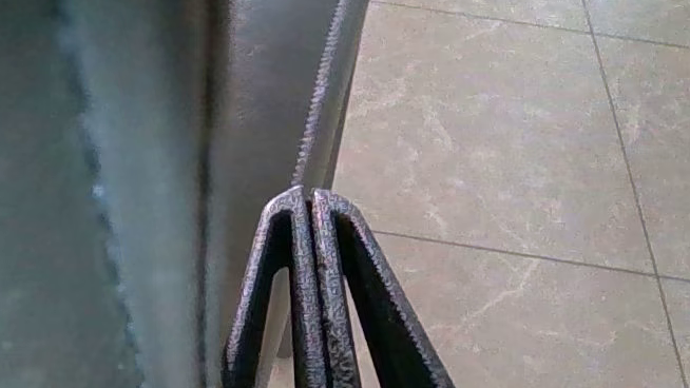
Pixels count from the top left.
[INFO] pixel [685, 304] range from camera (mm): 1015
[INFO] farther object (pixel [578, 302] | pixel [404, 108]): pixel [404, 108]
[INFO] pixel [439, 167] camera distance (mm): 1129
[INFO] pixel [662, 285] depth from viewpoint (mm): 1033
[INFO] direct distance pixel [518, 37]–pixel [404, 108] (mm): 345
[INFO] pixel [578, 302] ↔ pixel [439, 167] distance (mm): 298
